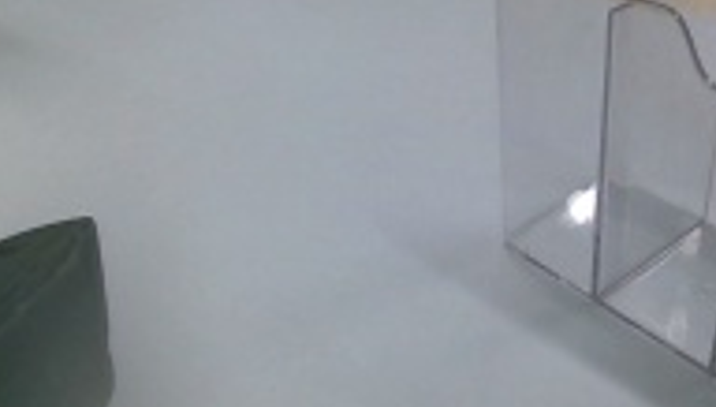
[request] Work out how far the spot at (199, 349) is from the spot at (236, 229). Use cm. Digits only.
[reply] 6.0
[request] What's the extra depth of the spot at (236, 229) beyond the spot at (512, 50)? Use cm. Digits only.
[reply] 7.3
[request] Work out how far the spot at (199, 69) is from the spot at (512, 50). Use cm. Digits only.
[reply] 22.5
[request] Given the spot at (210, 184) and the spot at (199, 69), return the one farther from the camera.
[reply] spot at (199, 69)
